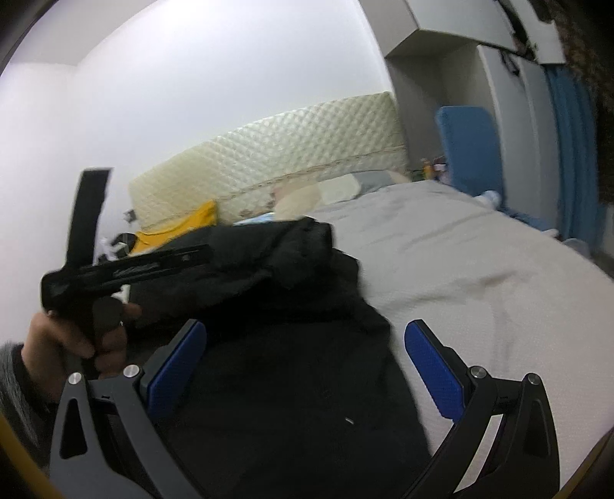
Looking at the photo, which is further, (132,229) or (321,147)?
(132,229)

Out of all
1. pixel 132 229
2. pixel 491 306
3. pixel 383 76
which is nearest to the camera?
pixel 491 306

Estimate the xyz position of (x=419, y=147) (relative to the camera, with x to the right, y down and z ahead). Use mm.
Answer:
(682, -623, 1180)

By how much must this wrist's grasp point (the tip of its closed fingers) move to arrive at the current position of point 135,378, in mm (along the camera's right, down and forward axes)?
(-61, 8, -71)

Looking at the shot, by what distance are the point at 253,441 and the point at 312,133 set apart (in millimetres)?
1278

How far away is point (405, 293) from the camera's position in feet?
1.217

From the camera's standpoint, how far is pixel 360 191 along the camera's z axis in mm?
959

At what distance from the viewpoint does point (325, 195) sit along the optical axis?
1.001 meters

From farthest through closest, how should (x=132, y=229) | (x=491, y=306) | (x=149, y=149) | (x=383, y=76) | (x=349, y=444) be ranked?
(x=132, y=229)
(x=149, y=149)
(x=383, y=76)
(x=491, y=306)
(x=349, y=444)

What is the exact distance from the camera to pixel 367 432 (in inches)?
6.57

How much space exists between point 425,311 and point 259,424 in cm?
27.9

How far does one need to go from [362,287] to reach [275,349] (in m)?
0.216

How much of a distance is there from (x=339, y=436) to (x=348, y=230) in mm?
577

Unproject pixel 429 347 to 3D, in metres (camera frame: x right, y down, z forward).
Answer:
(0.054, 0.040, 0.085)

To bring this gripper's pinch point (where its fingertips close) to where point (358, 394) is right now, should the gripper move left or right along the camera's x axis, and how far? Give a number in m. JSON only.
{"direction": "right", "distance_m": 0.056}

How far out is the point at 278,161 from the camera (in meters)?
1.213

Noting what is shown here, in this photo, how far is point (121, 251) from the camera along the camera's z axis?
1.271 meters

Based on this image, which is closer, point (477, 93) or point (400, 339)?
point (400, 339)

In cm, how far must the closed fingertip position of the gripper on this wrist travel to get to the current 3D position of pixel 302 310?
20.3

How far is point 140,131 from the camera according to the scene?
116.3 centimetres

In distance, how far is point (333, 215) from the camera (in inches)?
32.84

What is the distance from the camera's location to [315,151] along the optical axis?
3.883ft

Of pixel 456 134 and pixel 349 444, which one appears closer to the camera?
pixel 349 444

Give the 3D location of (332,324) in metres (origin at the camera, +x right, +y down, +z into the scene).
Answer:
(0.039, 0.102, 0.321)

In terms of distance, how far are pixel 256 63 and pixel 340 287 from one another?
1.398m

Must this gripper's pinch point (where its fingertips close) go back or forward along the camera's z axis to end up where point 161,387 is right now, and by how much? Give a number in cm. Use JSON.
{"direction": "back", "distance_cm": 6.7}

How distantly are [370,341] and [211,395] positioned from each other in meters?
0.216
